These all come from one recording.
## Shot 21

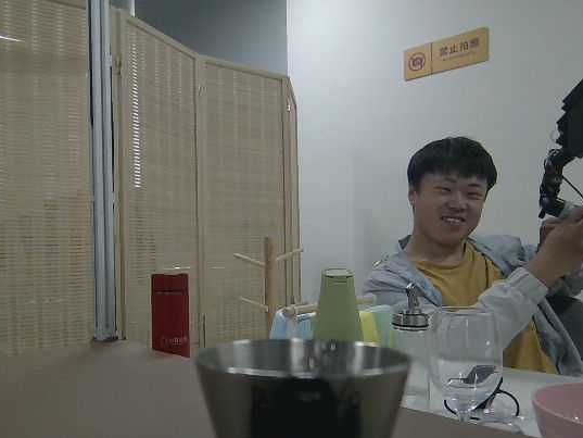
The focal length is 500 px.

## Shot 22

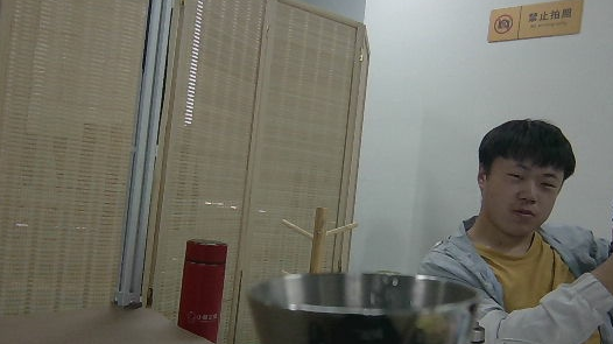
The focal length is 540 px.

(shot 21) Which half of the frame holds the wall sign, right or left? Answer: right
